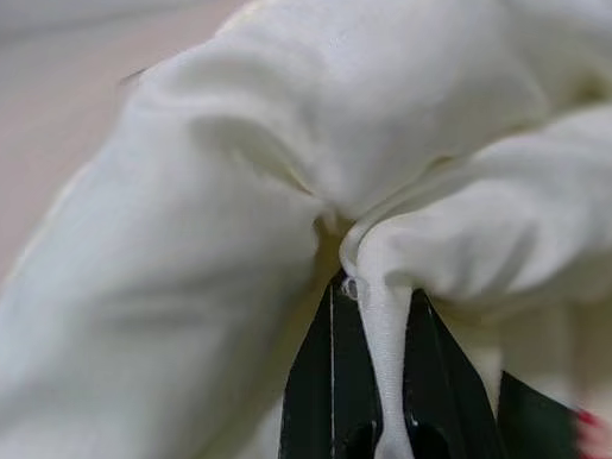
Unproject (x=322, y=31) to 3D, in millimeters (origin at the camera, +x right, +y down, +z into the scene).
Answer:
(3, -34, 82)

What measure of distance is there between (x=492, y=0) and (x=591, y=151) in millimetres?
32

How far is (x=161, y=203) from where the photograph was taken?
0.077 metres

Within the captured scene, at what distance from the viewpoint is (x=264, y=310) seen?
0.275ft

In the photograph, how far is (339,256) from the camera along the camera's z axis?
0.089m

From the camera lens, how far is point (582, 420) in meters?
0.104

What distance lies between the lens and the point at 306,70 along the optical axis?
0.085 meters

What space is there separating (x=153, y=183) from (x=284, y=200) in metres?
0.022

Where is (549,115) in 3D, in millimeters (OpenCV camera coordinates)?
(47, -22, 91)

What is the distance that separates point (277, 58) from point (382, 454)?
0.065 m

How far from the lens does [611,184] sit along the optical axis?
0.083 metres

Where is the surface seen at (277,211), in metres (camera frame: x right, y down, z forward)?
(-0.005, -0.003, 0.083)

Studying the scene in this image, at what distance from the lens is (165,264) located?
7.4cm

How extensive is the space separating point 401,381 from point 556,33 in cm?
7.0

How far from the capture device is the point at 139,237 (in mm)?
75

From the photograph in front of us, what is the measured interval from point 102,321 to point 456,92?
69mm

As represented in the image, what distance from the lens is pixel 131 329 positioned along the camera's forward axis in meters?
0.073

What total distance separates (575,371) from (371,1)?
9.1 cm
